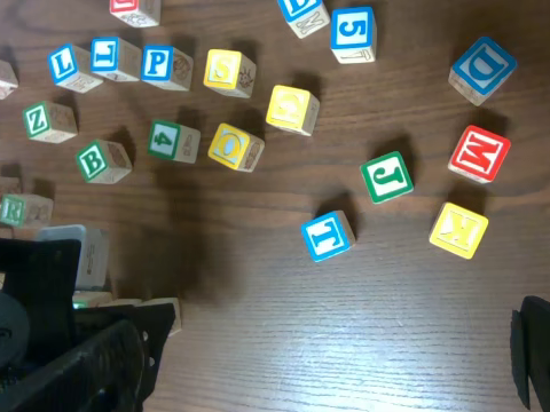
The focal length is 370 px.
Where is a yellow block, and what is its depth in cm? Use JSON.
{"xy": [290, 98], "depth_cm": 28.2}
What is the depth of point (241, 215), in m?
0.327
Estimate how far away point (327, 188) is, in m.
0.306
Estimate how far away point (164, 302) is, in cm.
34.0
